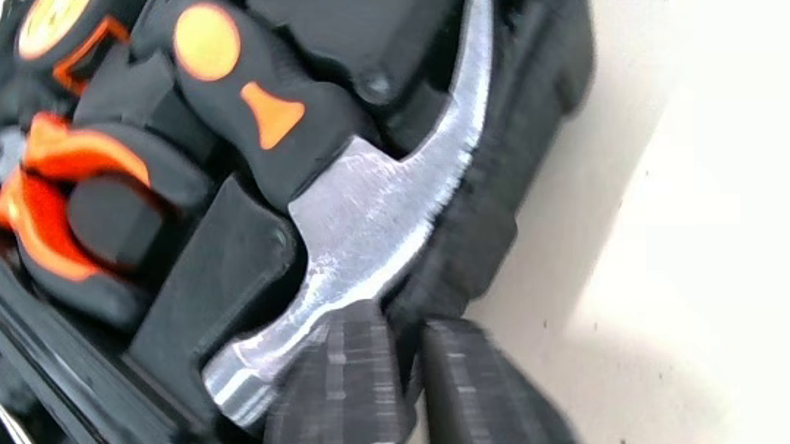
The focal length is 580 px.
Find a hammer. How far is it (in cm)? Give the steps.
Pixel: (365, 238)
Endpoints: (214, 401), (492, 60)
Apparent size = √((492 - 214)² + (401 - 60)²) = 440 px
Actual size ≈ 8.4 cm
Depth = focal length × actual size / apparent size = 580 × 8.4 / 440 = 11.1 cm
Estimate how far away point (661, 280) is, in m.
0.11
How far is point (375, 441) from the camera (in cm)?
6.5
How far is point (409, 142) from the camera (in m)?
0.11
